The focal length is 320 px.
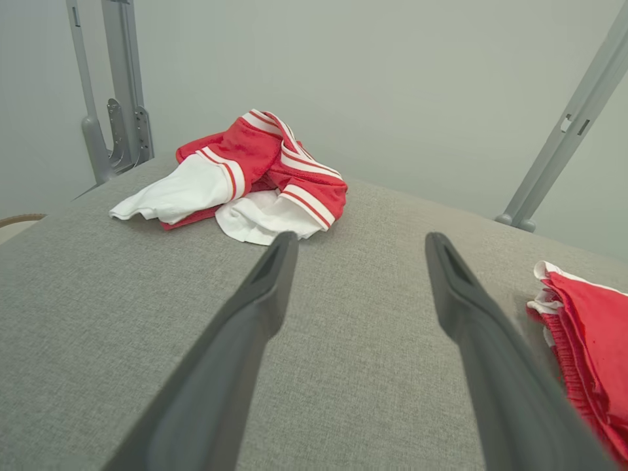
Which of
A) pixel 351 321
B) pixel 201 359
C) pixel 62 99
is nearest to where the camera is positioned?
pixel 201 359

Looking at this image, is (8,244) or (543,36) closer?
(8,244)

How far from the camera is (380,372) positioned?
0.226 metres

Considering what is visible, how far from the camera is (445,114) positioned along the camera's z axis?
0.618m

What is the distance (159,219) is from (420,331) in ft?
0.790

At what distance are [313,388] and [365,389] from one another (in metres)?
0.036

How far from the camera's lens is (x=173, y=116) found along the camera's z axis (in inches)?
31.07

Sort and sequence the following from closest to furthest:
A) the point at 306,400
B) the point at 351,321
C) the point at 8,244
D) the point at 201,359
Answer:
the point at 201,359 → the point at 306,400 → the point at 351,321 → the point at 8,244

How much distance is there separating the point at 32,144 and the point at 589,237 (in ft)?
3.778

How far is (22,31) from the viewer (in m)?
0.504

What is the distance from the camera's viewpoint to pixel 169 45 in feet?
2.278

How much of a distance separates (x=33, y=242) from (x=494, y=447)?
0.351 m

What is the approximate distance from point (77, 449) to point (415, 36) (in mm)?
693

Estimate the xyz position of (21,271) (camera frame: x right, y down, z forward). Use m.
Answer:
(-0.220, 0.027, 0.257)

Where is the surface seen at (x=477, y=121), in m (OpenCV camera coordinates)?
(0.334, -0.234, 0.608)

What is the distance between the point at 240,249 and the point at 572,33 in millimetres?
663

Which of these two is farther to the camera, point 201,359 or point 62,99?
point 62,99

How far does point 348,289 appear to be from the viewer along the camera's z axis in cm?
27.6

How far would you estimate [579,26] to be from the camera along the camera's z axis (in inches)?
18.76

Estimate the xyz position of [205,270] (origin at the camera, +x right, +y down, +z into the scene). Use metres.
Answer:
(-0.088, 0.029, 0.274)

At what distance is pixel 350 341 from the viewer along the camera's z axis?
24.1 centimetres

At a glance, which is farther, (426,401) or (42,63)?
(42,63)

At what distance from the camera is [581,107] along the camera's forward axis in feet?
1.779
